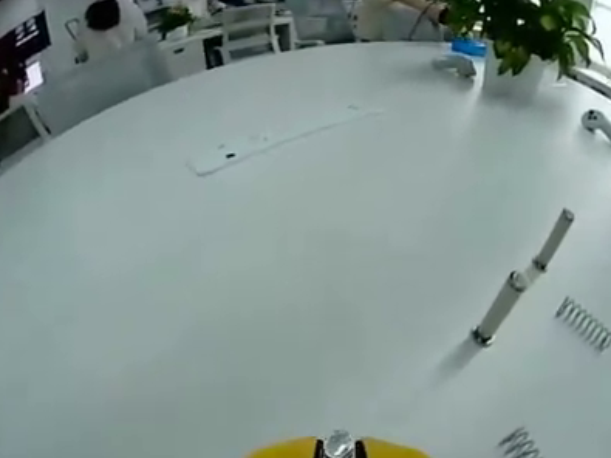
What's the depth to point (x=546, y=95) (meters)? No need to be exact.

0.72 m

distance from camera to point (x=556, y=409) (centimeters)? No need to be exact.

13 cm

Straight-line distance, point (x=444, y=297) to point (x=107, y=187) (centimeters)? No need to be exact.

41 cm

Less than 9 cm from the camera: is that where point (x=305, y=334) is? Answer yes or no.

No

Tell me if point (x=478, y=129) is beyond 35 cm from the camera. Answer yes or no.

Yes

